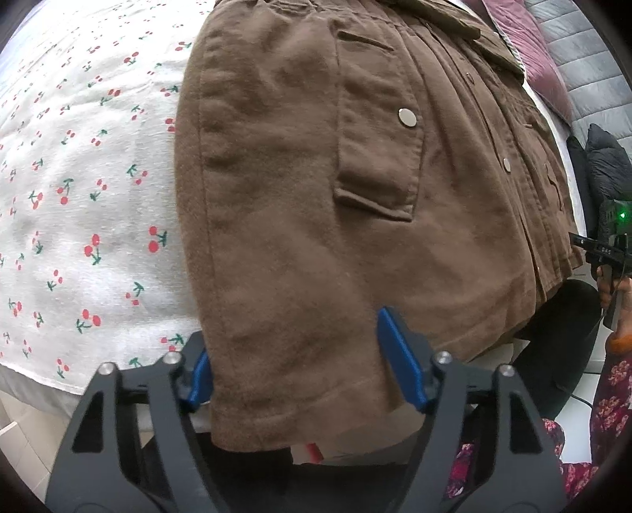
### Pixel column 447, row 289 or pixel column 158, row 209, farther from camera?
Pixel column 447, row 289.

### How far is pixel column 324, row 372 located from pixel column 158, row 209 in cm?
About 11.4 centimetres.

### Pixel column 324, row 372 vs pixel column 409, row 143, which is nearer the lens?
Pixel column 324, row 372.

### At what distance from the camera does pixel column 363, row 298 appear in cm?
About 11.9 centimetres.

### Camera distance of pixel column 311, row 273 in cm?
About 10.2 centimetres.

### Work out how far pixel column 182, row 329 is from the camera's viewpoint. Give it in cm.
About 9.7 centimetres.

